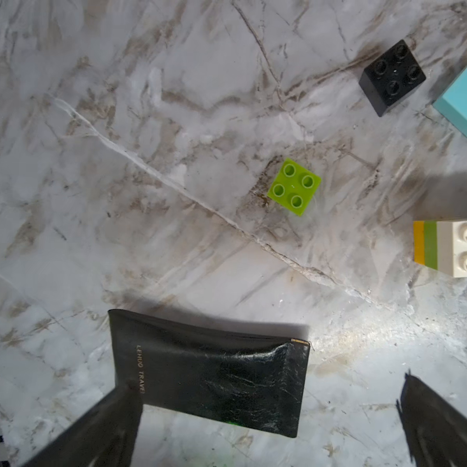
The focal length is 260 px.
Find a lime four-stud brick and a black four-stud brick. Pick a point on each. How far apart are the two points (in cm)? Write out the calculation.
Lime four-stud brick: at (294, 187), depth ≈ 20.1 cm
Black four-stud brick: at (392, 76), depth ≈ 18.6 cm
Difference across the image ≈ 9.9 cm
Depth difference = 20.1 - 18.6 = 1.5 cm
Straight-line distance = sqrt(difference across the image^2 + depth difference^2) = sqrt(9.9^2 + 1.5^2) = 10.0 cm
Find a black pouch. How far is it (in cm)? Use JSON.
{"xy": [216, 385], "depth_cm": 22.5}
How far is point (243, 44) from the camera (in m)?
0.215
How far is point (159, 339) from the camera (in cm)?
22.3
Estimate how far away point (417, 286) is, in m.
0.215
